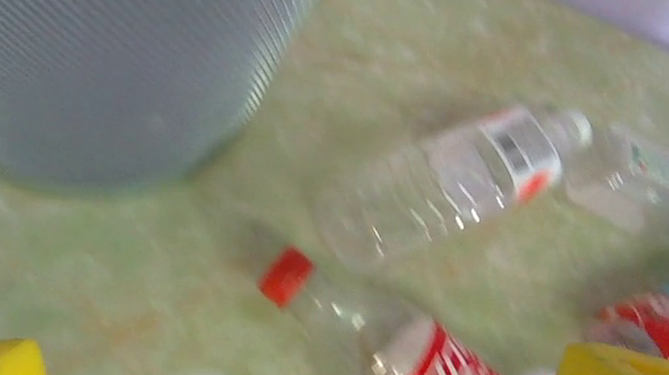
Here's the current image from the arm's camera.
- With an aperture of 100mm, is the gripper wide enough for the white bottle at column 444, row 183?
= Yes
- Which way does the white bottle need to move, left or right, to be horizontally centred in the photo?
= left
